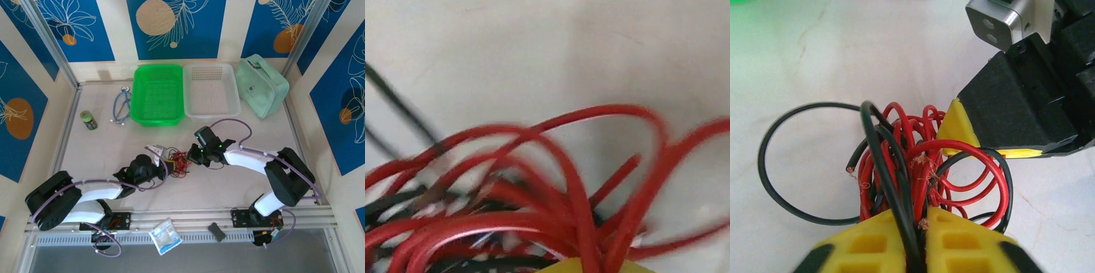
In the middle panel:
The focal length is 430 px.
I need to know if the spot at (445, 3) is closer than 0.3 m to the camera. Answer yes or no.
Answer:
yes
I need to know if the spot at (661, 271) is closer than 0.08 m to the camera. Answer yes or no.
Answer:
no
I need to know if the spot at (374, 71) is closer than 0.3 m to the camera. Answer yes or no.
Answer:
yes
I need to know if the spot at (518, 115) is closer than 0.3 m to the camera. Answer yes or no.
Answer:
yes
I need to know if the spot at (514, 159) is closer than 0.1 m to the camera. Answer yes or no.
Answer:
no
